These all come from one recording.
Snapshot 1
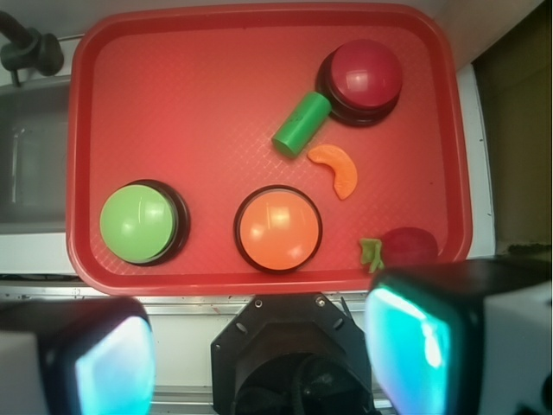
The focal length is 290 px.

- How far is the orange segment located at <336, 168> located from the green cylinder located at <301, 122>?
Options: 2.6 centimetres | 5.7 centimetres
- 5.7 centimetres
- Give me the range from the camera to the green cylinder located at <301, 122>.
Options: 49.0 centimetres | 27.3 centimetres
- 27.3 centimetres
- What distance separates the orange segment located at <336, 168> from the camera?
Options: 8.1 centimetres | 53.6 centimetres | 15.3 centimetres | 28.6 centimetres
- 28.6 centimetres
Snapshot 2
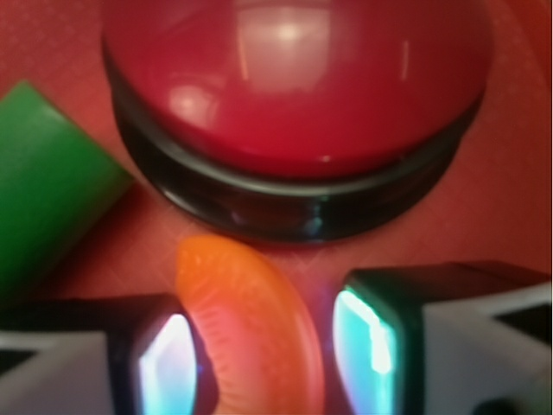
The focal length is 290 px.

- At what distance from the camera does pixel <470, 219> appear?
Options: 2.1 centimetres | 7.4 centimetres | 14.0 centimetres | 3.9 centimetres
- 7.4 centimetres
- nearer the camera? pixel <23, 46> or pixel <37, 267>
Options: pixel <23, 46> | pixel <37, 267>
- pixel <37, 267>
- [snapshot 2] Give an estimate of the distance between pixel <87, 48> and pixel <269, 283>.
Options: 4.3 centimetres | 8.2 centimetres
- 8.2 centimetres
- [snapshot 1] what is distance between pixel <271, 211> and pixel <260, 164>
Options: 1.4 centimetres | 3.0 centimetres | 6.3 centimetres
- 6.3 centimetres
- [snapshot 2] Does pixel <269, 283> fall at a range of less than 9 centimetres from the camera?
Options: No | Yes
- Yes
